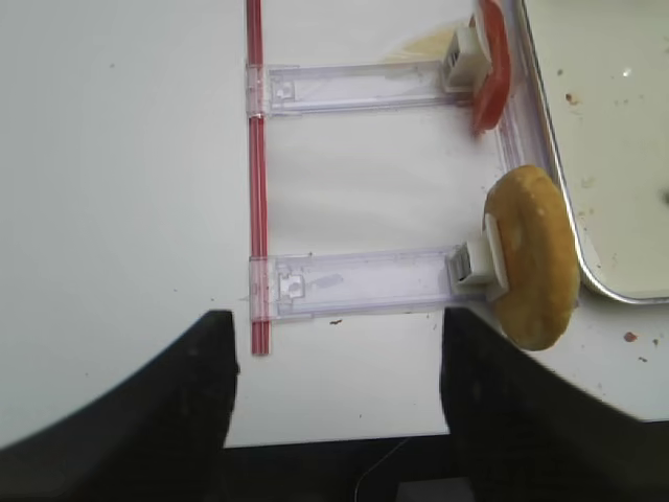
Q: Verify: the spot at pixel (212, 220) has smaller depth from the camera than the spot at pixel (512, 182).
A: No
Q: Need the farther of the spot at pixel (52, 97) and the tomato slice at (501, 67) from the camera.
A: The spot at pixel (52, 97)
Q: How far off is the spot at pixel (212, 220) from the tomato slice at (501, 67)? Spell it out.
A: Twenty centimetres
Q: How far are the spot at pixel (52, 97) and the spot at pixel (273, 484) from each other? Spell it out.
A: Twenty-nine centimetres
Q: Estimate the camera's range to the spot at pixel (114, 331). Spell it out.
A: Thirty centimetres
